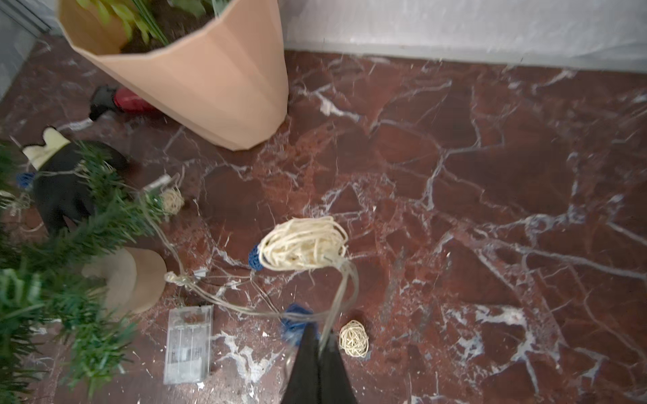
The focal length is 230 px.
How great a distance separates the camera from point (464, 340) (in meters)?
0.255

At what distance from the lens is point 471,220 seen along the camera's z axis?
286mm

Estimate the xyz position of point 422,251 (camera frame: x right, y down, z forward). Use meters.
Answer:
(0.134, 0.057, 0.285)

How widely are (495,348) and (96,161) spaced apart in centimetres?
46.2

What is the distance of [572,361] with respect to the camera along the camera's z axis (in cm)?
23.8

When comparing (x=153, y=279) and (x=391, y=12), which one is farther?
(x=391, y=12)

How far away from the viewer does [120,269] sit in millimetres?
278

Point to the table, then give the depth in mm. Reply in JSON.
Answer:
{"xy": [490, 210], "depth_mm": 287}

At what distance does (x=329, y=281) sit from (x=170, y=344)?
0.684 ft

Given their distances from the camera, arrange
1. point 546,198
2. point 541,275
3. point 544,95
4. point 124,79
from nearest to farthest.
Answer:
point 124,79, point 541,275, point 546,198, point 544,95

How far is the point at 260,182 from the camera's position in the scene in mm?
338

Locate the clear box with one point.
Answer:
(189,344)

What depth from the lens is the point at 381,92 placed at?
13.80 inches

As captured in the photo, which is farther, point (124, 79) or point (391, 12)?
point (391, 12)

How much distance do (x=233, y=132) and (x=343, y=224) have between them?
0.184 metres

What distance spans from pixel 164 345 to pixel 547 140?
22.15 inches

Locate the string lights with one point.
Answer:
(302, 248)

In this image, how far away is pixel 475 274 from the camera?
0.270 meters

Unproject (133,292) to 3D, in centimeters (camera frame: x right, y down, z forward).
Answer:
(-21.8, 9.9, 27.2)

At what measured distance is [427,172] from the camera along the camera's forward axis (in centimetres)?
31.0
